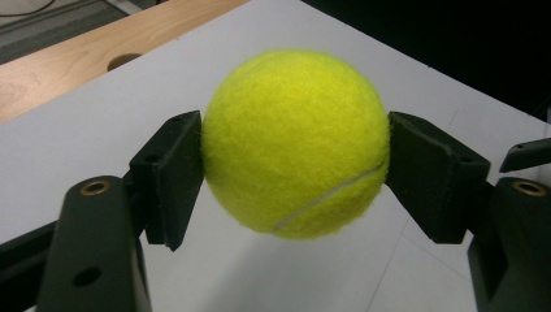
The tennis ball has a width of 6.6 cm.
